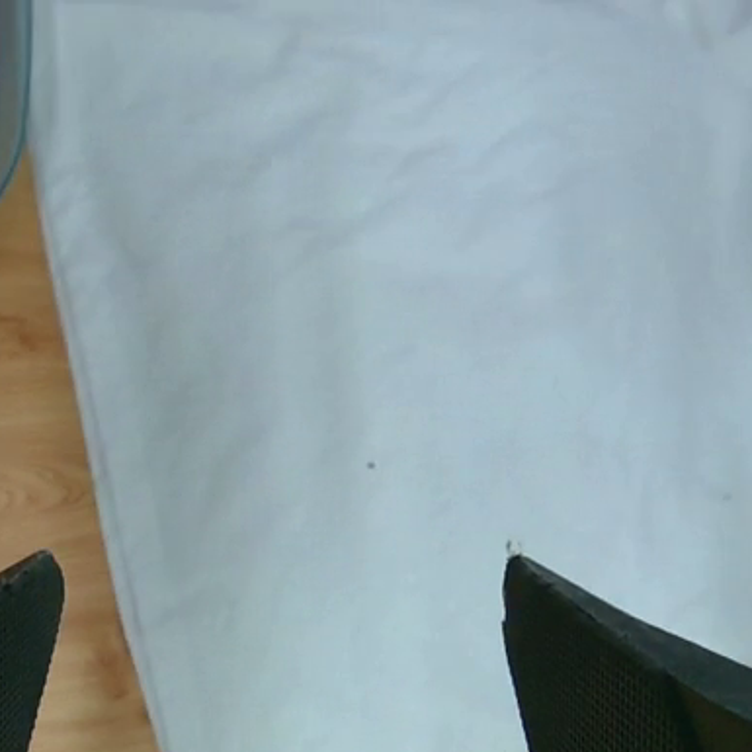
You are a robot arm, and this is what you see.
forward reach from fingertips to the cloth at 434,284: 11.8 inches
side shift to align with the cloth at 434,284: 3.5 inches right
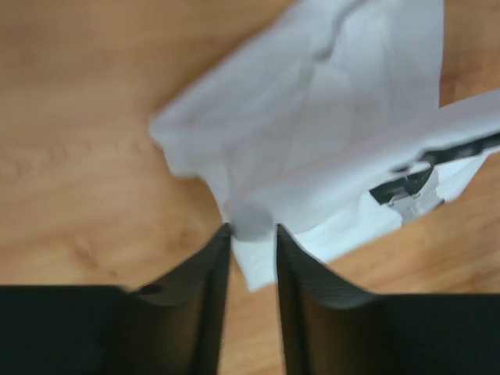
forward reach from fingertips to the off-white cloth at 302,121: 6.1 inches
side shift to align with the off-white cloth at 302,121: 1.8 inches right
